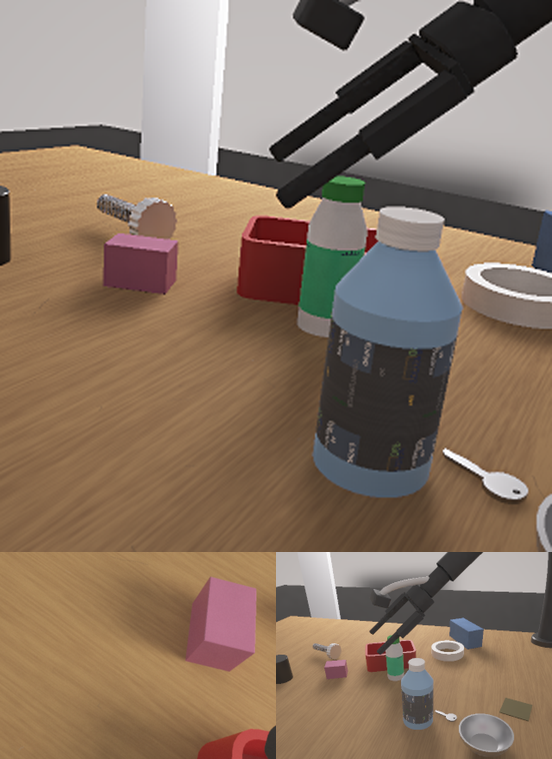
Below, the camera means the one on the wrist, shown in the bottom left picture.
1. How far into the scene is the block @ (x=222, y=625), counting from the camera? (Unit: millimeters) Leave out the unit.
212
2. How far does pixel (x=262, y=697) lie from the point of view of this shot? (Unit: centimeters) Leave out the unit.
23.8
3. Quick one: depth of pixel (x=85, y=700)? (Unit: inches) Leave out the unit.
8.3
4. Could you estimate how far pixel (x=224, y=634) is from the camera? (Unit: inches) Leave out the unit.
8.3
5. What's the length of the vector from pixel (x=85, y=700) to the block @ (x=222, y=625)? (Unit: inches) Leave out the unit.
4.2
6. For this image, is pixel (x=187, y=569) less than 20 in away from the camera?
yep
